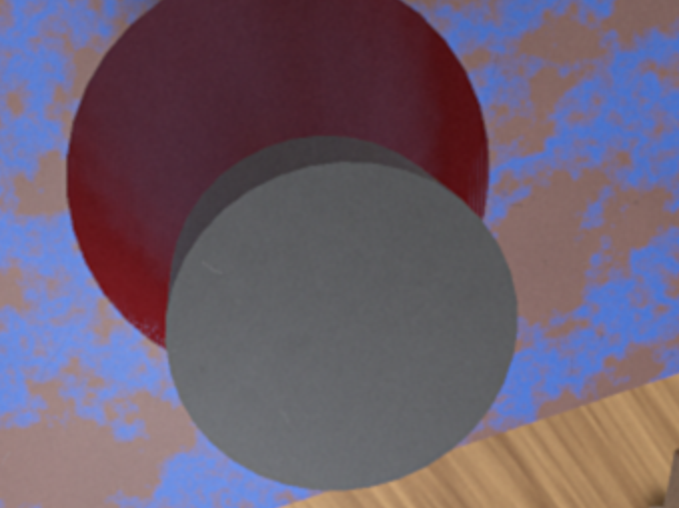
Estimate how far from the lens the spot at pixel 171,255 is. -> approximately 9.3 centimetres
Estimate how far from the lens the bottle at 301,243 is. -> approximately 6.9 centimetres
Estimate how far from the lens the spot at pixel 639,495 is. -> approximately 32.1 centimetres
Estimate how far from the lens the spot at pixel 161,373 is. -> approximately 27.6 centimetres
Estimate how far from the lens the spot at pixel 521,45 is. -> approximately 26.3 centimetres
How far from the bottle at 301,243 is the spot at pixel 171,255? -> approximately 2.8 centimetres
